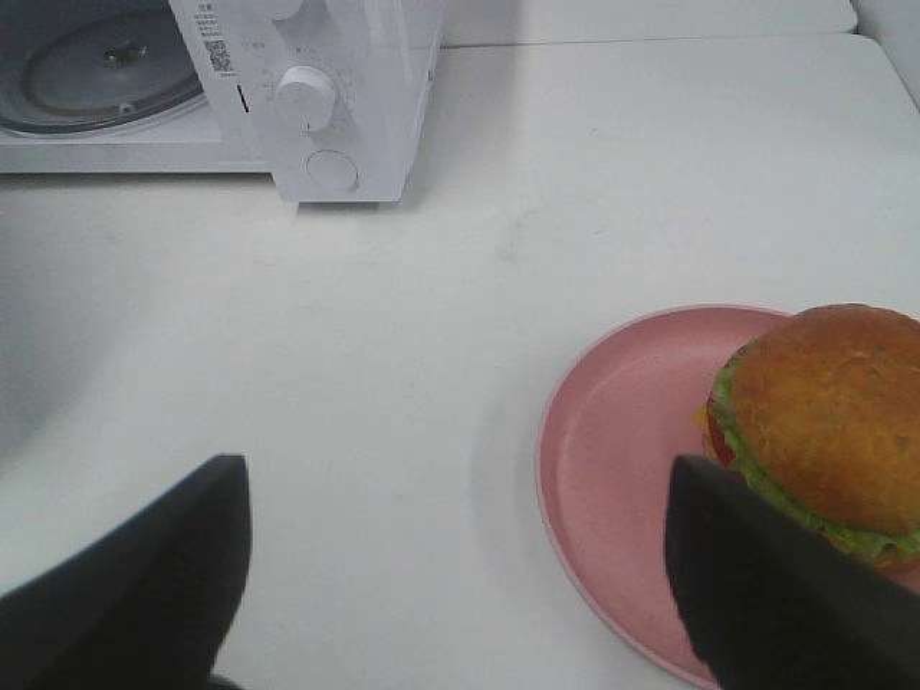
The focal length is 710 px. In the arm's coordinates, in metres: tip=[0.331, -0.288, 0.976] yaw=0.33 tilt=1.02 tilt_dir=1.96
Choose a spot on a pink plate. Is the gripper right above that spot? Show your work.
Pink plate: at (617, 446)
Spot straight below the gripper: below the picture
Offset right in the picture ≈ 0.068 m
Offset up in the picture ≈ 0.130 m
Picture right, in the arm's axes = (cos(yaw), sin(yaw)) = (cos(0.33), sin(0.33)) = (0.946, 0.324)
Picture up, in the arm's axes = (-sin(yaw), cos(yaw)) = (-0.324, 0.946)
Move = offset right × picture right + offset up × picture up = 0.068 × (0.946, 0.324) + 0.130 × (-0.324, 0.946) = (0.022, 0.145) m
Target = tip + move = (0.331, -0.288) + (0.022, 0.145) = (0.353, -0.143) m
Length of the move = √(0.022² + 0.145²) = 0.147 m
Lined up (within 0.02 m)? 0.147 ≥ 0.02, so no
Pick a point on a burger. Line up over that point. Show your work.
Burger: at (834, 424)
Spot straight below the gripper: below the picture
Offset right in the picture ≈ 0.130 m
Offset up in the picture ≈ 0.082 m
Picture right, in the arm's axes = (cos(yaw), sin(yaw)) = (cos(0.33), sin(0.33)) = (0.946, 0.324)
Picture up, in the arm's axes = (-sin(yaw), cos(yaw)) = (-0.324, 0.946)
Move = offset right × picture right + offset up × picture up = 0.130 × (0.946, 0.324) + 0.082 × (-0.324, 0.946) = (0.096, 0.120) m
Target = tip + move = (0.331, -0.288) + (0.096, 0.120) = (0.427, -0.168) m
Length of the move = √(0.096² + 0.120²) = 0.154 m
Already lined up (within 0.02 m)? 0.154 ≥ 0.02, so no
